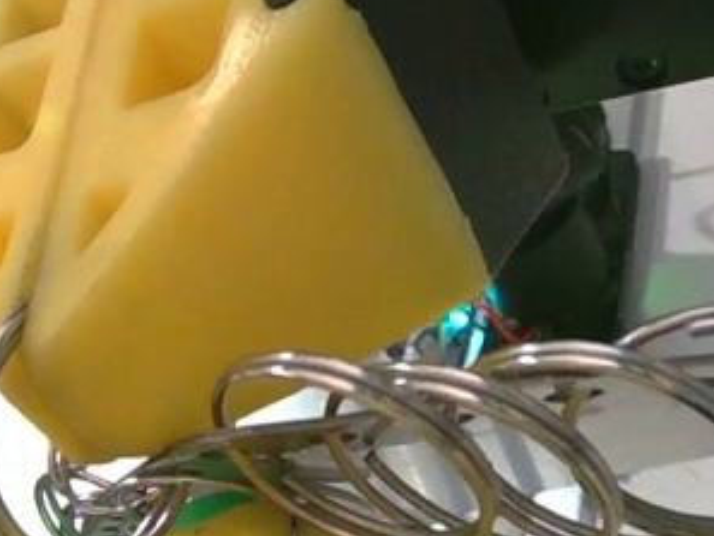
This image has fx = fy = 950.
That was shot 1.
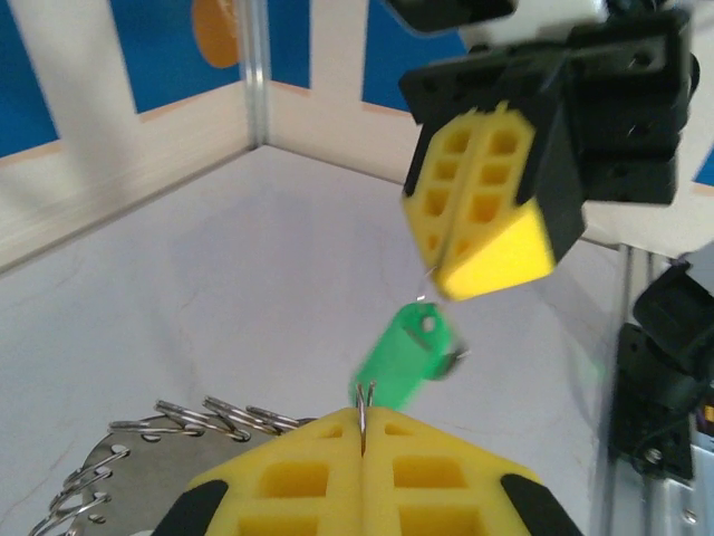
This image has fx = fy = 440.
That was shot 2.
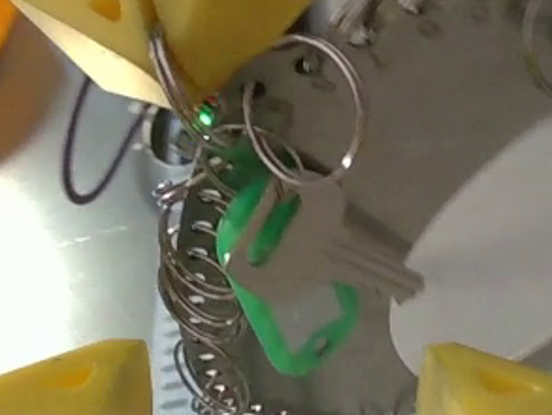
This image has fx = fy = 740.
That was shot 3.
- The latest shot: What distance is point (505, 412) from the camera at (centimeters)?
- The depth is 7.5 centimetres.
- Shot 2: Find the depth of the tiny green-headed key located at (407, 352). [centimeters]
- About 13.4 centimetres from the camera.
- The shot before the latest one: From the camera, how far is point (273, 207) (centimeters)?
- I'd say 73.9 centimetres.
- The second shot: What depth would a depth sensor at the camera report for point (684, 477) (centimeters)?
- 39.1 centimetres, roughly.
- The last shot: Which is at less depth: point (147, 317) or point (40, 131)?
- The nearer one is point (147, 317).
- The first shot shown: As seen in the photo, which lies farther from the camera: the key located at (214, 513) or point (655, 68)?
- Point (655, 68).
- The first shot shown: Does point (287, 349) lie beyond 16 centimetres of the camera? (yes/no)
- No
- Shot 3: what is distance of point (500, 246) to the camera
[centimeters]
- The camera is 40.0 centimetres from point (500, 246).
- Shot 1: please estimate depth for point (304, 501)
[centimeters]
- 8.2 centimetres.
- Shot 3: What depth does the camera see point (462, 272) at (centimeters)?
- Looks like 40.3 centimetres.
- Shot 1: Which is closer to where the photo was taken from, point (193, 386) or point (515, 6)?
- Looks like point (193, 386).
